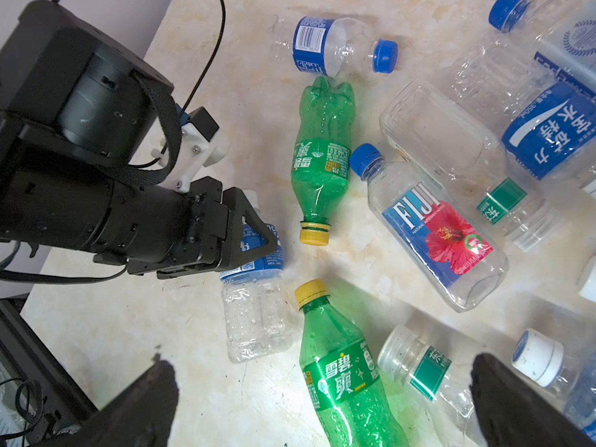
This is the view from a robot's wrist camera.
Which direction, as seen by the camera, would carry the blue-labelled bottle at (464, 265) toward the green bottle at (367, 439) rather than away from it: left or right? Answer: Left.
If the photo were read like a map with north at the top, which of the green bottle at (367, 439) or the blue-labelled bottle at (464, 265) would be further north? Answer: The blue-labelled bottle.
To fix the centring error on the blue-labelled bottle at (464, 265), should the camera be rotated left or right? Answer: Right.
